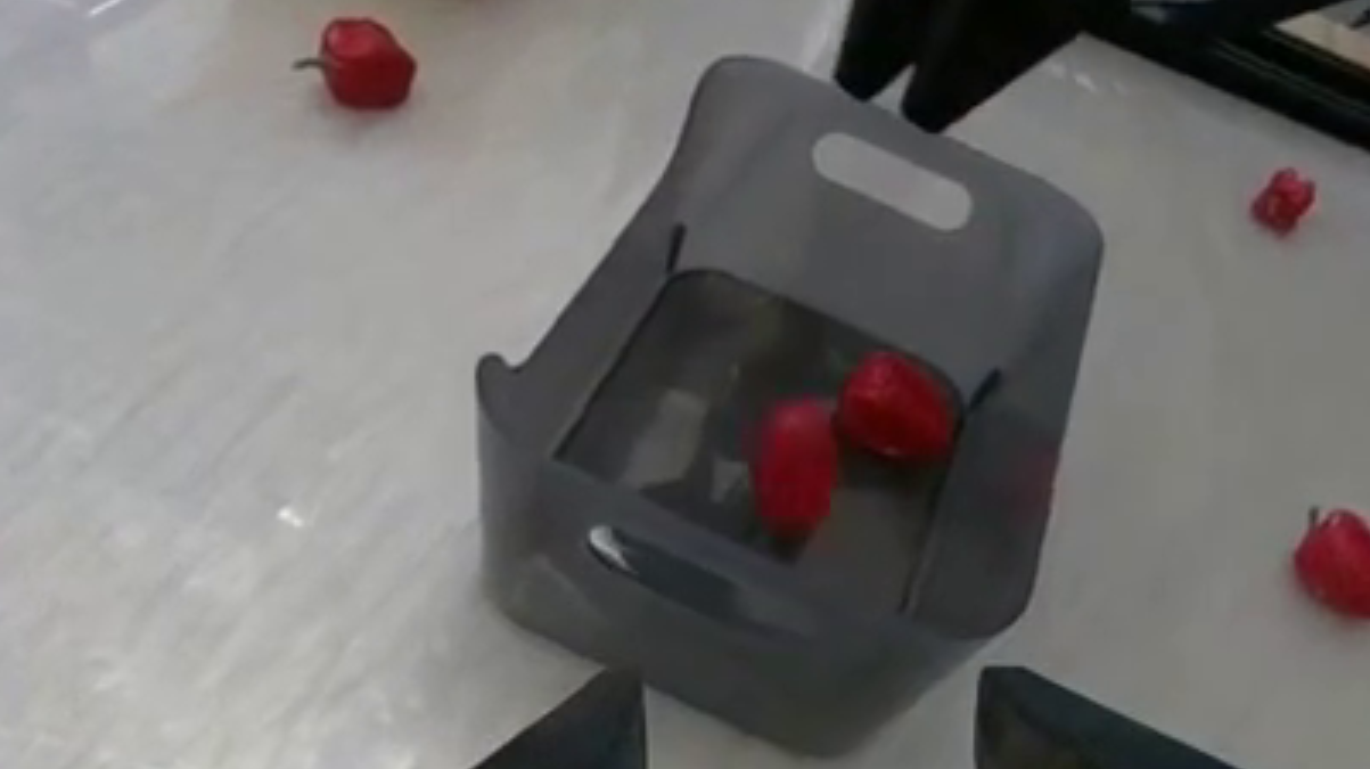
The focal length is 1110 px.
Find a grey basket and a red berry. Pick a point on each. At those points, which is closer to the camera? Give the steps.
Grey basket: at (780, 271), depth: about 40.7 cm
Red berry: at (893, 405), depth: about 36.2 cm
Depths: 36.2 < 40.7
Closer to the camera: red berry
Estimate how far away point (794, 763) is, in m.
0.306
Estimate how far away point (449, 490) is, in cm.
33.1
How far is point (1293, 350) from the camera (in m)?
0.484
